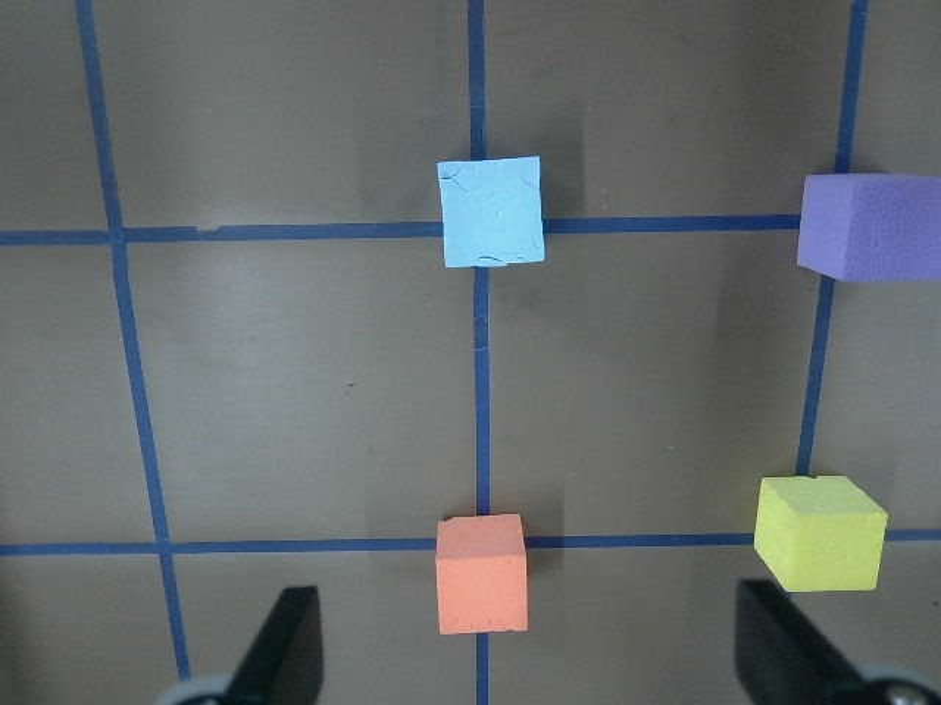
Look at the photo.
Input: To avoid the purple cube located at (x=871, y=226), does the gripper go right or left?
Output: Left.
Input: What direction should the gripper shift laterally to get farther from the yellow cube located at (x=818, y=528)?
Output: Left.
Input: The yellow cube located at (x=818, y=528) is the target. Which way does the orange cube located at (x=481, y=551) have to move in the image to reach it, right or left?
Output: Right.
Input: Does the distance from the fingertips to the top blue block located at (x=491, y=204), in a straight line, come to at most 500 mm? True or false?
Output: True.
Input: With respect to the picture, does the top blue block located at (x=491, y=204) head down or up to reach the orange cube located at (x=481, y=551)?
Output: Down.
